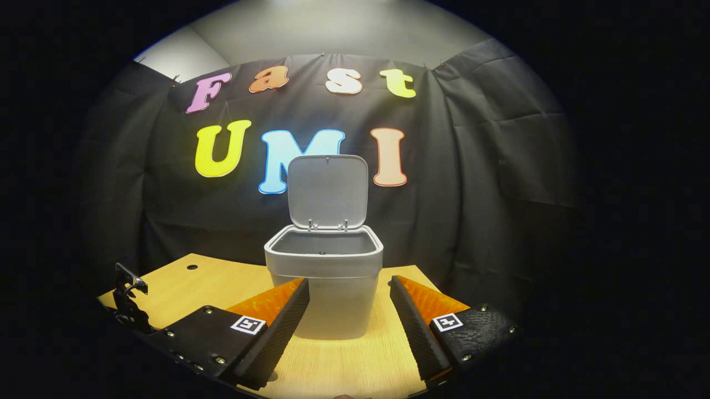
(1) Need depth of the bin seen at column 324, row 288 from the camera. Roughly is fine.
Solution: 10 in
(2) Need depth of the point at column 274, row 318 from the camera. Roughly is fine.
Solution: 3 in
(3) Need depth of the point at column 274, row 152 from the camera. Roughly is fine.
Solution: 25 in
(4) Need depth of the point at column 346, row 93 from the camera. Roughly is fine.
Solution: 26 in
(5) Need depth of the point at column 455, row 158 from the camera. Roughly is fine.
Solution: 29 in
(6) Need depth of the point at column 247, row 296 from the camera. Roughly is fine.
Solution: 16 in
